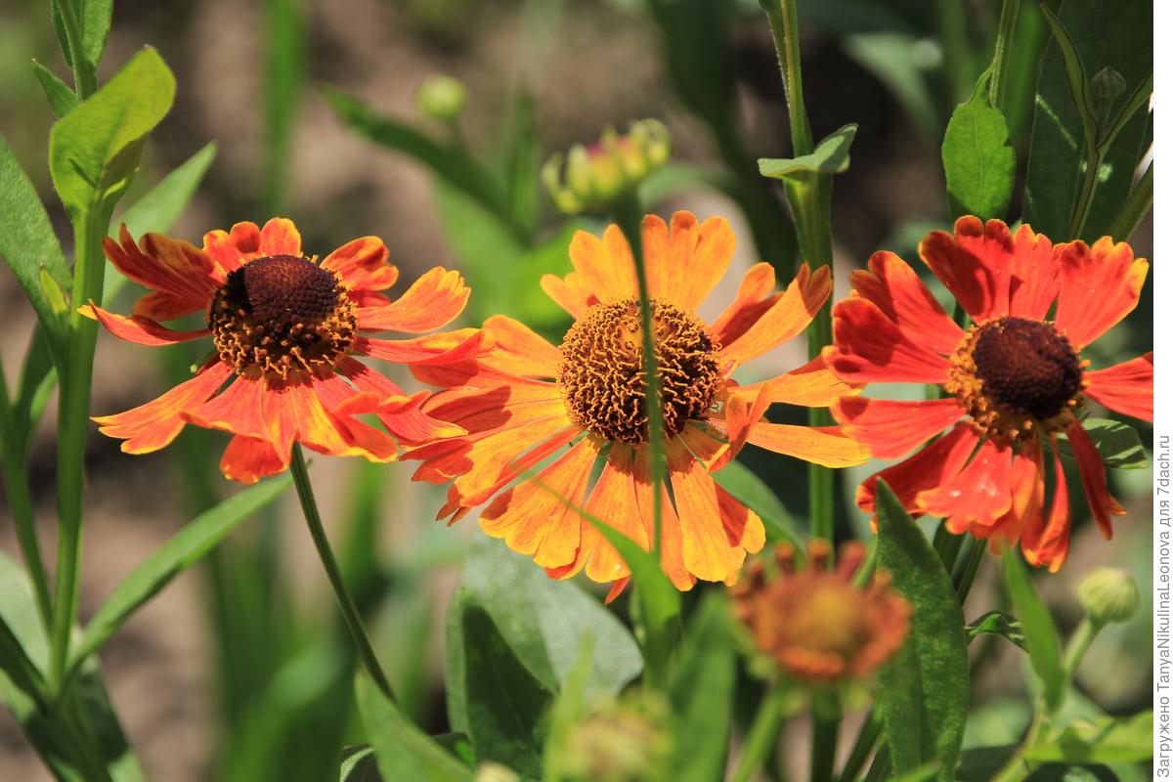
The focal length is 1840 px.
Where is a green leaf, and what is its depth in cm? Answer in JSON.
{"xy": [172, 562], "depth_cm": 25.6}
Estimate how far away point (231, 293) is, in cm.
25.7
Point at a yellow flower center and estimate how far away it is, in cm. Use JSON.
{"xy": [623, 375], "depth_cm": 26.5}
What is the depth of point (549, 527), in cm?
24.8
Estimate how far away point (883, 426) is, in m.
0.236
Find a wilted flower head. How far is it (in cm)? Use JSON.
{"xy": [822, 616], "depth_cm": 18.9}
